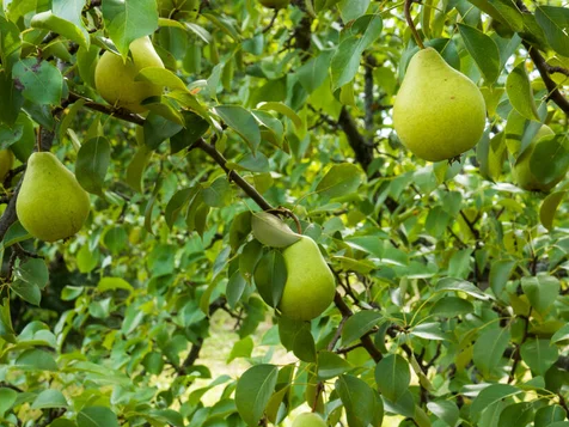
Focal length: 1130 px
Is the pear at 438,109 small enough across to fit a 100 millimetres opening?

Yes.

